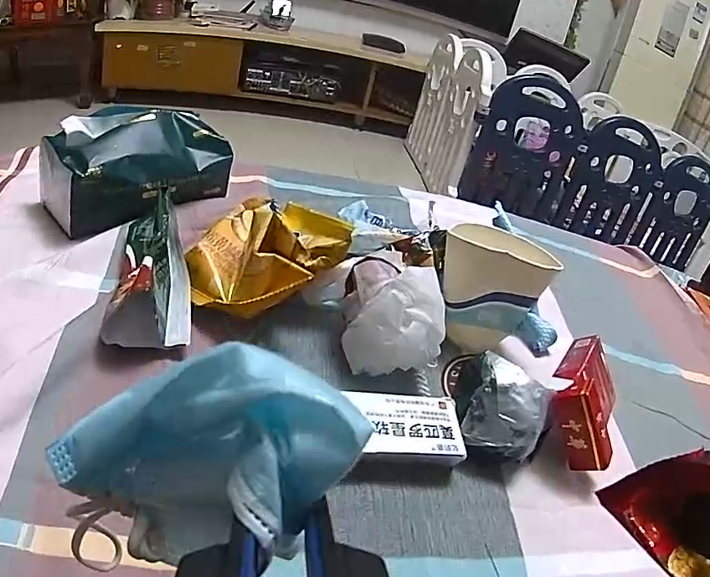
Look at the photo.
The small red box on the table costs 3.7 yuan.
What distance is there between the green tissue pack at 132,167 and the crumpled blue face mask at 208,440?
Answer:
Approximately 34.6 cm
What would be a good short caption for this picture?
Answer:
Gripper over a cluttered table
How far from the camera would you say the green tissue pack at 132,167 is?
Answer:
Approximately 38.9 cm
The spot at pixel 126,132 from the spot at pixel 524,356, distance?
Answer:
Approximately 38.2 cm
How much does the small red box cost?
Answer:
The small red box costs 3.7 yuan.
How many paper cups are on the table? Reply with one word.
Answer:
One
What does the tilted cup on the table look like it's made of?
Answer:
Paper
